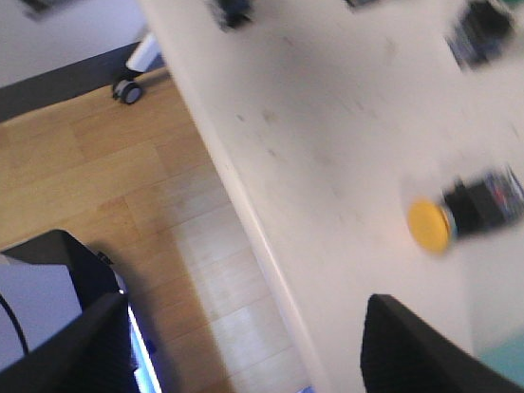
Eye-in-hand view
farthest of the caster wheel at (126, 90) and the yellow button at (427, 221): the caster wheel
